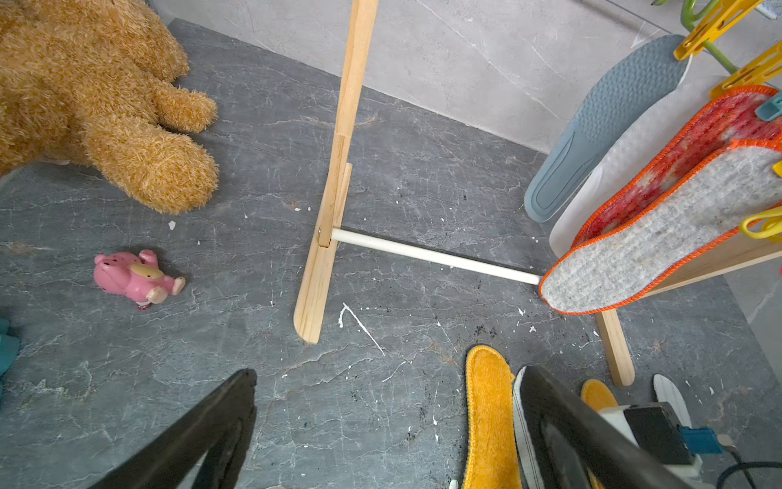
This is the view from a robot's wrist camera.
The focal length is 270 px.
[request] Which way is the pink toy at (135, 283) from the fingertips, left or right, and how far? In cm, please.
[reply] 21.9 left
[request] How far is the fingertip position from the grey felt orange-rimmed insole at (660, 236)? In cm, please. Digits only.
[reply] 30.6
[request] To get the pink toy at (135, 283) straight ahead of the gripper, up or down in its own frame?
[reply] down
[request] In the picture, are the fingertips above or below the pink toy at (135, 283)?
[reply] below
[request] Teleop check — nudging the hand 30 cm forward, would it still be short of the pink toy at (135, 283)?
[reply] no
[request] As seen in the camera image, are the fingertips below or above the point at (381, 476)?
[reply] above
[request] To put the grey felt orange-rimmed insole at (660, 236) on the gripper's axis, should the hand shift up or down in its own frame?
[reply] down
